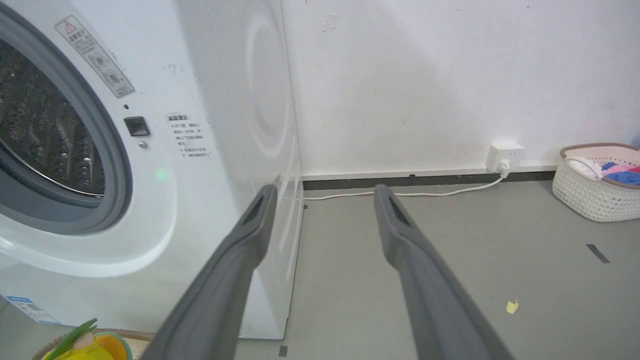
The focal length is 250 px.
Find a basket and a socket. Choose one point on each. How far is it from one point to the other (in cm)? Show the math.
Basket: pixel (592, 201), depth ≈ 68.4 cm
Socket: pixel (503, 150), depth ≈ 79.7 cm
Gap across the image ≈ 25.4 cm
Depth gap = 79.7 - 68.4 = 11.3 cm
Total distance = √(gap across the image² + depth gap²) = √(25.4² + 11.3²) = 27.8 cm
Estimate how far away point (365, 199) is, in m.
0.870
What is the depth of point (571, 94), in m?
0.716
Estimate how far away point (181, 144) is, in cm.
25.4
